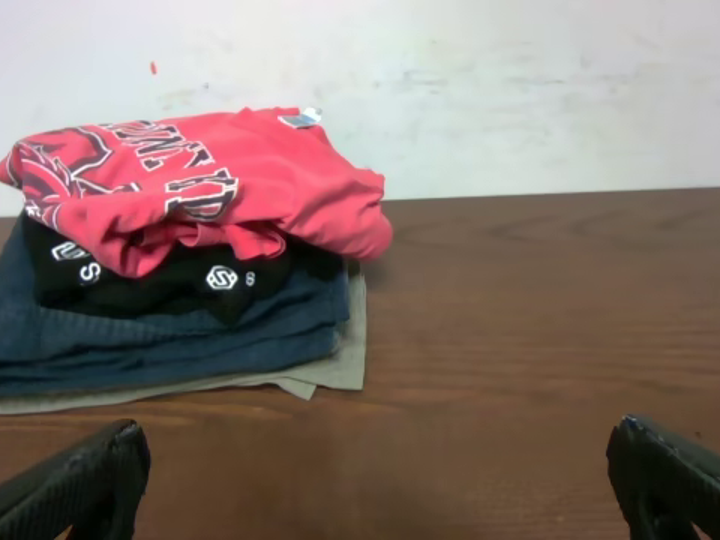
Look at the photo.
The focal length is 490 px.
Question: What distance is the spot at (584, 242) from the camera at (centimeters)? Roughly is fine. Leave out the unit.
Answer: 50

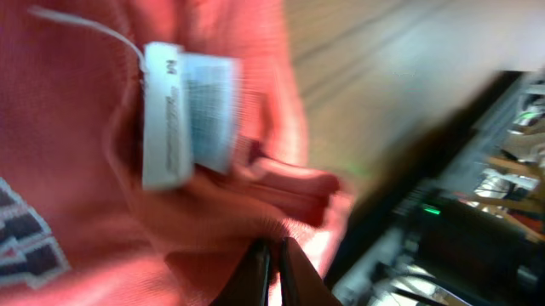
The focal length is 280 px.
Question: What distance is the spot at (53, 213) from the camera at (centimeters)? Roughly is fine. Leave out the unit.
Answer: 11

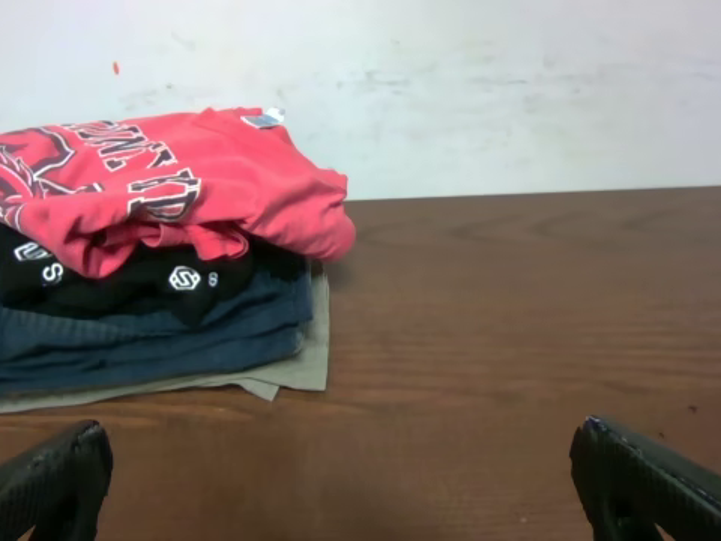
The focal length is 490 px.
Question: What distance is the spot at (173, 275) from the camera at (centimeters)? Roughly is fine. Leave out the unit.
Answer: 31

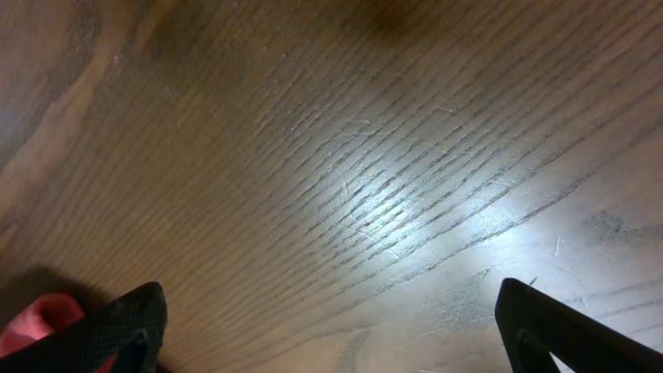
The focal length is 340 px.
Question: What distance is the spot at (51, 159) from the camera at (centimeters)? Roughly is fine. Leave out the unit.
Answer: 17

